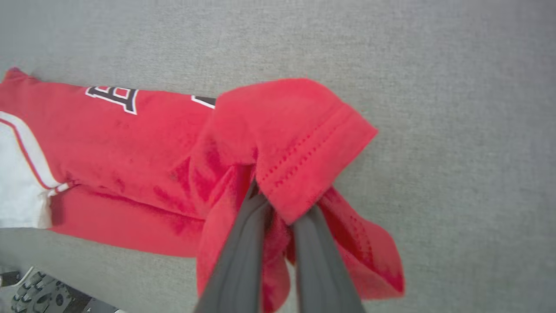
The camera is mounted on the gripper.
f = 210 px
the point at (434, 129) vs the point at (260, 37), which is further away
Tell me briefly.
The point at (260, 37), by depth.
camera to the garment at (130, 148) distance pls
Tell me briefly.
Approximately 17.8 centimetres.
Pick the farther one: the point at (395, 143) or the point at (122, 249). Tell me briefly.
Probably the point at (122, 249).
